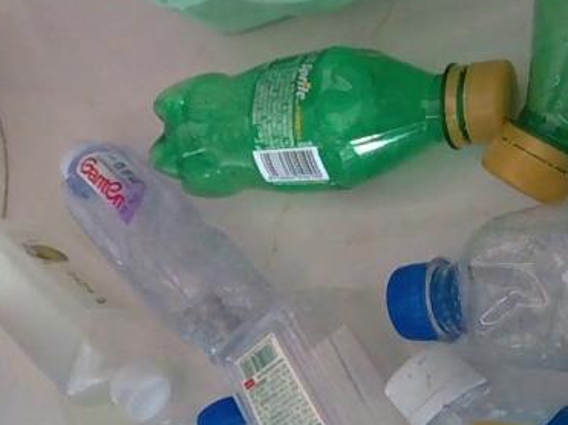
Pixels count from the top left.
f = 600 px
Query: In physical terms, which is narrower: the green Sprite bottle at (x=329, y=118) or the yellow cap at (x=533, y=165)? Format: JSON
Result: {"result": "yellow cap"}
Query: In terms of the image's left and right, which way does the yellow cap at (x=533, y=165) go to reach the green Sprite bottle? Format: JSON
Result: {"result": "left"}
